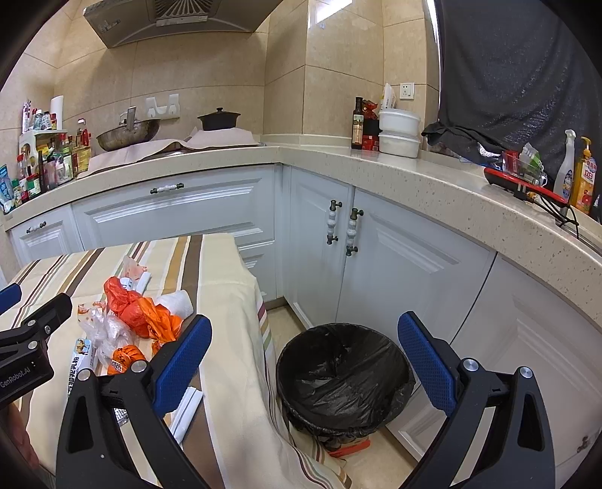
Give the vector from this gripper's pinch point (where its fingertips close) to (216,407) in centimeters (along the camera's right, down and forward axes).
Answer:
(-8.4, 11.0, 4.2)

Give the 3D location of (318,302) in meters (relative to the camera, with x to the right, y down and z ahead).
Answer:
(0.048, 0.169, 0.784)

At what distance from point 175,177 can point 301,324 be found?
81.1 centimetres

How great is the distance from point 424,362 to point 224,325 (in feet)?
0.808

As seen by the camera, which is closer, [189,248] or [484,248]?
[484,248]

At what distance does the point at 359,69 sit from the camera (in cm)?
79.8

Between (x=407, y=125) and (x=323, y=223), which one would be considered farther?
(x=407, y=125)

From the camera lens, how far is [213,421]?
158 millimetres

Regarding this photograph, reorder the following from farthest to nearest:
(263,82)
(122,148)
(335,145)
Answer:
(263,82)
(335,145)
(122,148)

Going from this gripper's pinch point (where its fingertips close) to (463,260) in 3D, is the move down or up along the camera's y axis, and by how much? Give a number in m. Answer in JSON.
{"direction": "up", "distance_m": 0.024}

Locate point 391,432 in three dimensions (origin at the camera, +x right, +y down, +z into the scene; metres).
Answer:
(0.288, 0.590, 0.546)

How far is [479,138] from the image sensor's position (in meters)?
0.587

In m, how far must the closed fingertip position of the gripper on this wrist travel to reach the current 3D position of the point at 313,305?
0.713

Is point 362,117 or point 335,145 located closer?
point 362,117

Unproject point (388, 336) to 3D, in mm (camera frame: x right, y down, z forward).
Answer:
(197, 195, 493)

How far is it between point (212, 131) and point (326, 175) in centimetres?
57.0

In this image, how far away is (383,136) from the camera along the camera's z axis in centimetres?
81.2

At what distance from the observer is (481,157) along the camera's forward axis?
0.604 metres

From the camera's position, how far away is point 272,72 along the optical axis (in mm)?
948

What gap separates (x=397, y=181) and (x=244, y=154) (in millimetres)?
540

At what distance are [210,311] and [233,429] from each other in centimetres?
16.8

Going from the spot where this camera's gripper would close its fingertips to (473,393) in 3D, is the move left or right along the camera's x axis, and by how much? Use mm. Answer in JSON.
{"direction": "right", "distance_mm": 54}

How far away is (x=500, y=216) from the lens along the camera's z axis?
8.19 inches

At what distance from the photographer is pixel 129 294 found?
234mm

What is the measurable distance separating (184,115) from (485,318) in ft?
4.667

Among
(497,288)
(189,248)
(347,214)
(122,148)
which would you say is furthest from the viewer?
(122,148)

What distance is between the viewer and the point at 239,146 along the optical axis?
28.44 inches
